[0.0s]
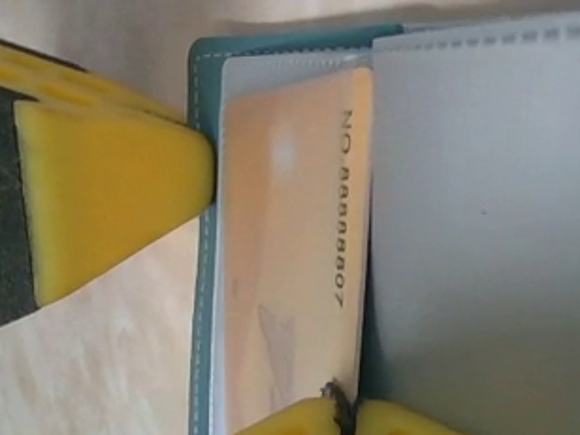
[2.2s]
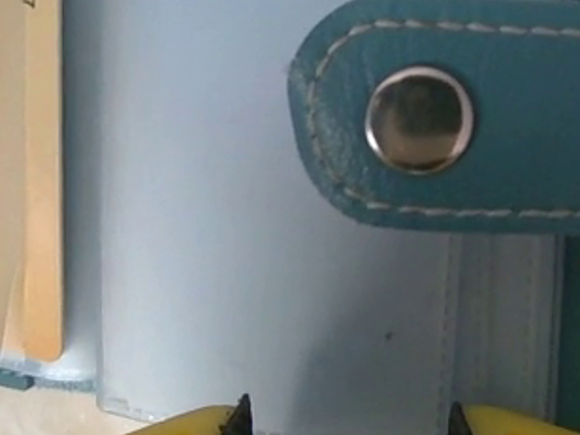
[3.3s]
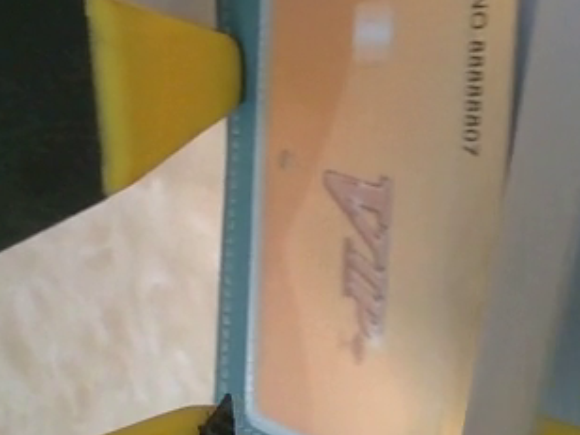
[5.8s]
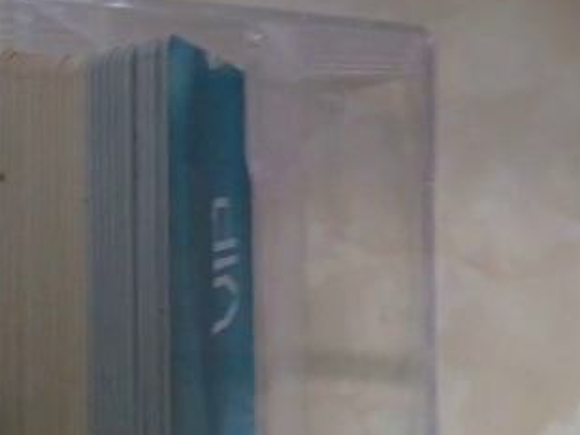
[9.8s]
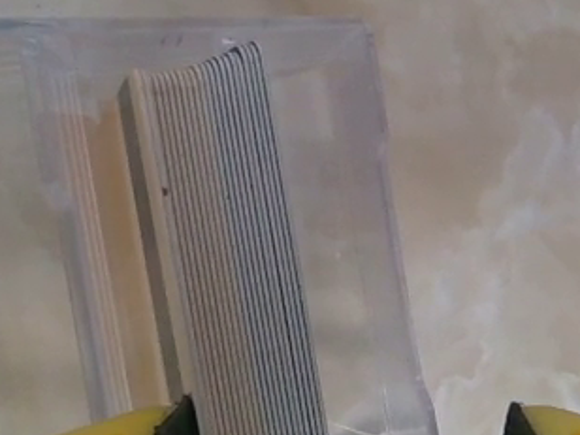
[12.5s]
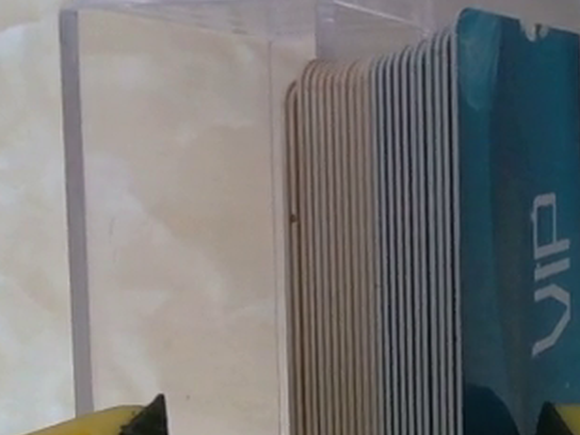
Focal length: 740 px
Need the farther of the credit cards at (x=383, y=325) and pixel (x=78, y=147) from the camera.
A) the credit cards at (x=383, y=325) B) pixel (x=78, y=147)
B) pixel (x=78, y=147)
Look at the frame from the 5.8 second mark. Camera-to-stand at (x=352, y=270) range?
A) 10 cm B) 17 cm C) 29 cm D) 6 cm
B) 17 cm
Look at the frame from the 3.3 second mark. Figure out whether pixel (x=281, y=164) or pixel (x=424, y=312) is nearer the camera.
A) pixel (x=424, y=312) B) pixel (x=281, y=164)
A) pixel (x=424, y=312)
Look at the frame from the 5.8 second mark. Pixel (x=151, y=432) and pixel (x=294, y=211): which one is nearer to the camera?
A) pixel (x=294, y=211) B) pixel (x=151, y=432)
B) pixel (x=151, y=432)
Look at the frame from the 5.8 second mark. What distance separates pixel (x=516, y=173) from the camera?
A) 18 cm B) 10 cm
A) 18 cm
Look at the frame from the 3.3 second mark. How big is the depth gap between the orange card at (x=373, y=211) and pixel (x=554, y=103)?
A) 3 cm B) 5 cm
A) 3 cm
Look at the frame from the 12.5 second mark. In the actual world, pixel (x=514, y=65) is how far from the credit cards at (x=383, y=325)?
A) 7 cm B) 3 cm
B) 3 cm
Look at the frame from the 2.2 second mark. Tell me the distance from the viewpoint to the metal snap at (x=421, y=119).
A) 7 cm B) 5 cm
A) 7 cm
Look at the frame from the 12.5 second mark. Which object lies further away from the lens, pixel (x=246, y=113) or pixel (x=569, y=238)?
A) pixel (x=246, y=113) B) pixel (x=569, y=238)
A) pixel (x=246, y=113)
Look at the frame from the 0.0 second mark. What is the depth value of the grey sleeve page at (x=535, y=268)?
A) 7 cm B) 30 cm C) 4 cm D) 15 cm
A) 7 cm
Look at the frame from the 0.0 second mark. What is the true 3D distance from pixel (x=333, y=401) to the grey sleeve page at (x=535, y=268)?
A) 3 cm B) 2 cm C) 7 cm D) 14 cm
A) 3 cm
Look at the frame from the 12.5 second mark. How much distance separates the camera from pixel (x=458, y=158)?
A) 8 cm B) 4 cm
A) 8 cm
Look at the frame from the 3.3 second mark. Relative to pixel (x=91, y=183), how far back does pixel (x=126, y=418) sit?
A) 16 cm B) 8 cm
B) 8 cm
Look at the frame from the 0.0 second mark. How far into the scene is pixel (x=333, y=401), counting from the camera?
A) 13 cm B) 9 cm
B) 9 cm
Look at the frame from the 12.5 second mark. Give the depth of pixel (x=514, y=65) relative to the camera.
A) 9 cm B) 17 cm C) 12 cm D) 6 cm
A) 9 cm
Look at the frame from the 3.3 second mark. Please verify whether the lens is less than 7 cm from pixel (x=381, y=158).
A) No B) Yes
A) No
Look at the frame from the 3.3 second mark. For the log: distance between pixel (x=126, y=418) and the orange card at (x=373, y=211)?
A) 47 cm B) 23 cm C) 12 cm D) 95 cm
C) 12 cm
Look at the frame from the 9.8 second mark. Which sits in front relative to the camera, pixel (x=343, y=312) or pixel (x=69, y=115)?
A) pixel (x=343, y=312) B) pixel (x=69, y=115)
B) pixel (x=69, y=115)
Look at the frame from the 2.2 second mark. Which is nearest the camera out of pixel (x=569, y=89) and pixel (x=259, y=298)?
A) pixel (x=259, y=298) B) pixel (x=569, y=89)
B) pixel (x=569, y=89)
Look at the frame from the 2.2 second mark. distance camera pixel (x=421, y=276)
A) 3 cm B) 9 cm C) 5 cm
B) 9 cm
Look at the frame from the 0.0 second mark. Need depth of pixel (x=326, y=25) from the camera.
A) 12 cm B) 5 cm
A) 12 cm
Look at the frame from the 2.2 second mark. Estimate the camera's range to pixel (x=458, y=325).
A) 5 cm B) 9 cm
B) 9 cm
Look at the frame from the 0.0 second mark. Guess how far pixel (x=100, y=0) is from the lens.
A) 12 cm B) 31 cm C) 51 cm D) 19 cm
D) 19 cm
